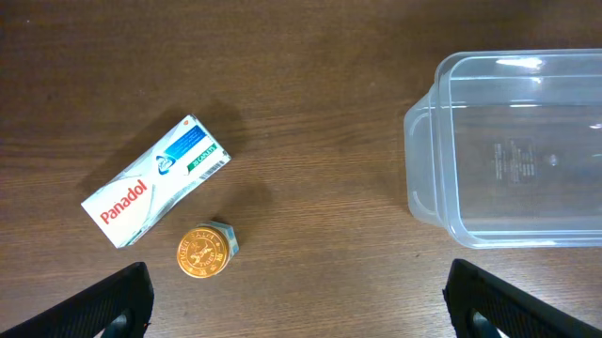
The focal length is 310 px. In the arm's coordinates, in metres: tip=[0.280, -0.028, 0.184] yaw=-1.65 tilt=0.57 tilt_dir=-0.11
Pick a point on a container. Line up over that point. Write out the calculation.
Container: pixel (502, 126)
Where the gripper would land: (296, 229)
Gap right in the image ≈ 0.206 m
Gap up in the image ≈ 0.104 m
Image right, in the arm's axes = (cos(yaw), sin(yaw)) = (cos(-1.65), sin(-1.65)) = (-0.079, -0.997)
Image up, in the arm's axes = (-sin(yaw), cos(yaw)) = (0.997, -0.079)
Move = gap right · image right + gap up · image up = 0.206 · (-0.079, -0.997) + 0.104 · (0.997, -0.079) = (0.087, -0.214) m
New position = tip + move = (0.280, -0.028) + (0.087, -0.214) = (0.367, -0.242) m
Distance to move = √(0.087² + (-0.214)²) = 0.231 m
Lined up before moving (within 0.02 m)? 0.231 ≥ 0.02, so no
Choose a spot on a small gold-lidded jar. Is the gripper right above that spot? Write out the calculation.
Small gold-lidded jar: pixel (208, 248)
Where the gripper would land: (296, 229)
Gap right in the image ≈ -0.068 m
Gap up in the image ≈ -0.011 m
Image right, in the arm's axes = (cos(yaw), sin(yaw)) = (cos(-1.65), sin(-1.65)) = (-0.079, -0.997)
Image up, in the arm's axes = (-sin(yaw), cos(yaw)) = (0.997, -0.079)
Move = gap right · image right + gap up · image up = -0.068 · (-0.079, -0.997) + (-0.011) · (0.997, -0.079) = (-0.006, 0.069) m
New position = tip + move = (0.280, -0.028) + (-0.006, 0.069) = (0.274, 0.041) m
Distance to move = √((-0.006)² + 0.069²) = 0.069 m
Lined up (within 0.02 m)? 0.069 ≥ 0.02, so no
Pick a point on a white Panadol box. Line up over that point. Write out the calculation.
White Panadol box: pixel (130, 203)
Where the gripper would land: (296, 229)
Gap right in the image ≈ -0.140 m
Gap up in the image ≈ 0.023 m
Image right, in the arm's axes = (cos(yaw), sin(yaw)) = (cos(-1.65), sin(-1.65)) = (-0.079, -0.997)
Image up, in the arm's axes = (-sin(yaw), cos(yaw)) = (0.997, -0.079)
Move = gap right · image right + gap up · image up = -0.140 · (-0.079, -0.997) + 0.023 · (0.997, -0.079) = (0.034, 0.138) m
New position = tip + move = (0.280, -0.028) + (0.034, 0.138) = (0.314, 0.110) m
Distance to move = √(0.034² + 0.138²) = 0.142 m
Lined up before moving (within 0.02 m)? 0.142 ≥ 0.02, so no
